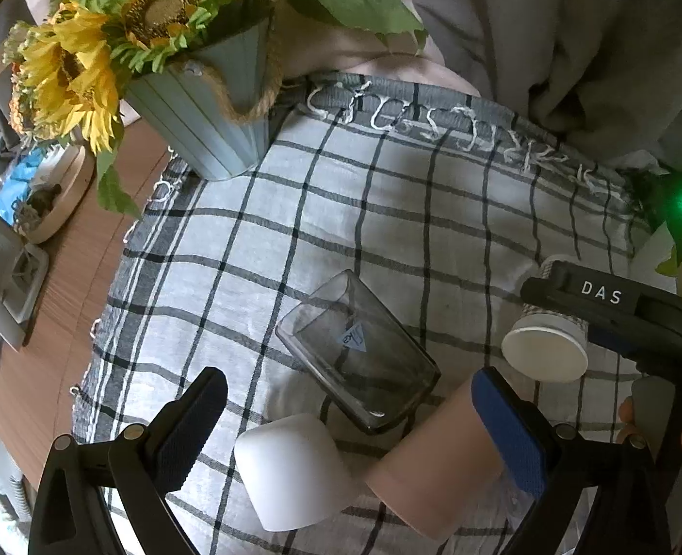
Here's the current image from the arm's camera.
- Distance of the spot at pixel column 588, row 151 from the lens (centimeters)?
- 24.9 centimeters
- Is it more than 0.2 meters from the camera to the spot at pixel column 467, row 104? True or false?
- True
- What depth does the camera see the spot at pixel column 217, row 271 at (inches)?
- 9.8 inches
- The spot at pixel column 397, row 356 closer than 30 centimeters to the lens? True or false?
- True
